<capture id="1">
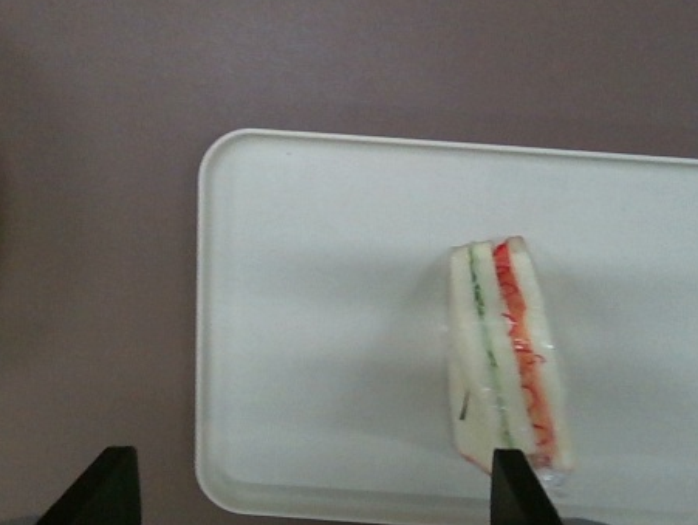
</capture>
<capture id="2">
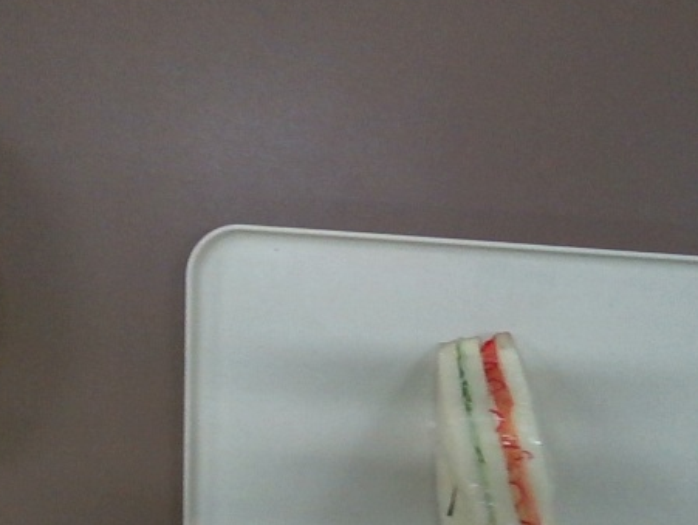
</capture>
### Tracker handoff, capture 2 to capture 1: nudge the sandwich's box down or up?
up

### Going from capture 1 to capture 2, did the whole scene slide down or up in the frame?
down

